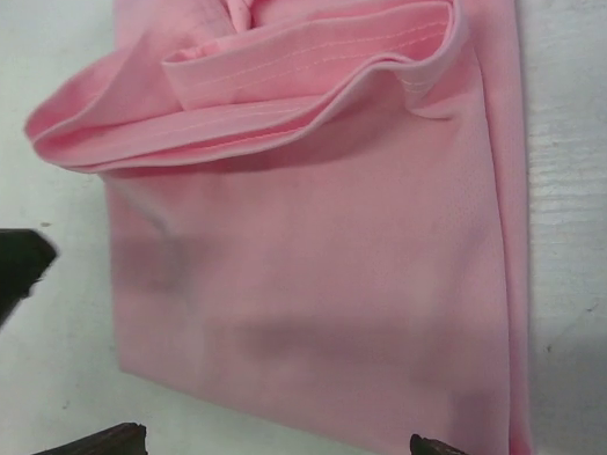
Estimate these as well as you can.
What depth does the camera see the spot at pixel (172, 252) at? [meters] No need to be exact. 0.23 meters
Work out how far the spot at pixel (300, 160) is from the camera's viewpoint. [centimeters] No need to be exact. 18 centimeters
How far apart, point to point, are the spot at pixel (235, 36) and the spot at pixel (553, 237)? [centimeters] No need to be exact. 13 centimeters
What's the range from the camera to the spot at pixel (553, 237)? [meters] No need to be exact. 0.14 meters
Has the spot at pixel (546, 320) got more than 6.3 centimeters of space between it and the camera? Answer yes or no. yes
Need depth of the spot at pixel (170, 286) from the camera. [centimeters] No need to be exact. 24 centimeters
